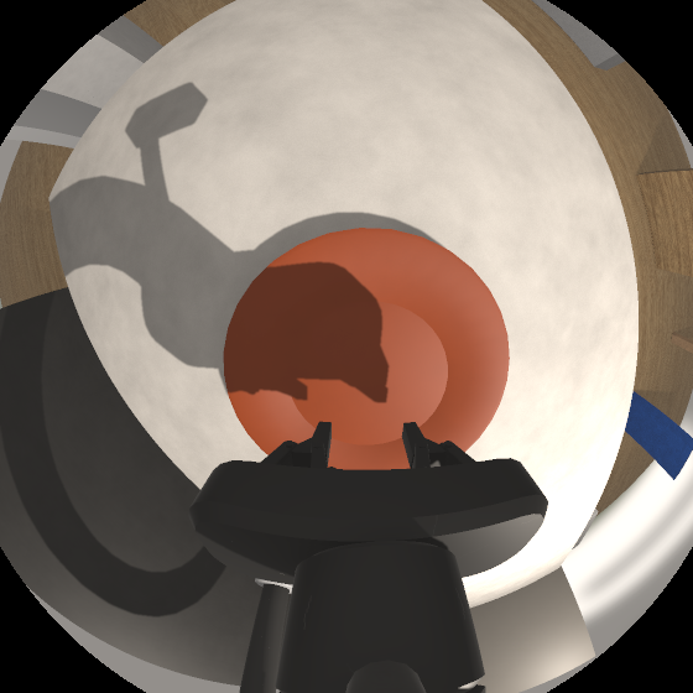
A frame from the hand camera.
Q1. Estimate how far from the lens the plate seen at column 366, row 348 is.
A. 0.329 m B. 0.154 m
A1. B

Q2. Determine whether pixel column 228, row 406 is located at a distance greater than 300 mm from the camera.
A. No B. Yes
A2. A

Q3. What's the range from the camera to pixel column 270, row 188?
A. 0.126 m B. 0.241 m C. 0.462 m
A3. A

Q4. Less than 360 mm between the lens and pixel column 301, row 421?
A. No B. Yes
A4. B

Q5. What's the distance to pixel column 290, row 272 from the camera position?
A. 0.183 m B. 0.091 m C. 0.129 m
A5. C

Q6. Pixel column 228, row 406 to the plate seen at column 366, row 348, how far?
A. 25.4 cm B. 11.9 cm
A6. B

